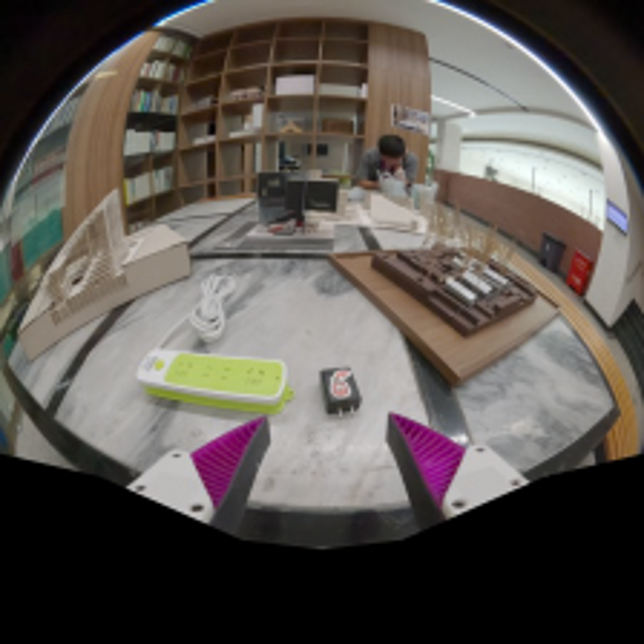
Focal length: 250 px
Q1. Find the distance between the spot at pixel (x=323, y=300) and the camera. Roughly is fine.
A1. roughly 47 centimeters

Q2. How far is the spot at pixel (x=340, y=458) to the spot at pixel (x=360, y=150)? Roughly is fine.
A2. roughly 320 centimeters

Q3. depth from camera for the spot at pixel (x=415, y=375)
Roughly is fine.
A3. roughly 32 centimeters

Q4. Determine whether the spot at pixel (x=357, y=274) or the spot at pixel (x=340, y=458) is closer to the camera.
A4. the spot at pixel (x=340, y=458)

